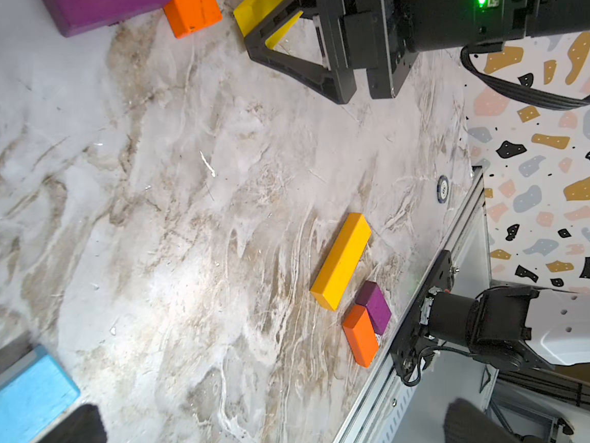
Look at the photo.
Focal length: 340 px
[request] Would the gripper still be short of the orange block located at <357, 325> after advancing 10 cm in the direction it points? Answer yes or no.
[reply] Yes.
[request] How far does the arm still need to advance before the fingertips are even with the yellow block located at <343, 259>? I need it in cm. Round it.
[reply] About 21 cm.
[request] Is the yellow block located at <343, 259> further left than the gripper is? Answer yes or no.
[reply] No.
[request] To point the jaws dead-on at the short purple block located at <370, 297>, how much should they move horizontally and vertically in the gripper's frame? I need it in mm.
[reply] 103 mm to the right, 145 mm down.
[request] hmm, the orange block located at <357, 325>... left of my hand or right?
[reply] Right.
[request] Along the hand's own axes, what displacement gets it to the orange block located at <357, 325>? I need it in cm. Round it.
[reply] 9 cm to the right, 16 cm down, 21 cm forward.
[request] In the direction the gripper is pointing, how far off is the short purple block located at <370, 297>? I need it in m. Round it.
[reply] About 0.23 m.
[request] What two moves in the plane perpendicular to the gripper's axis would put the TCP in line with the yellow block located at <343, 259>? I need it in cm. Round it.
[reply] 7 cm to the right, 9 cm down.
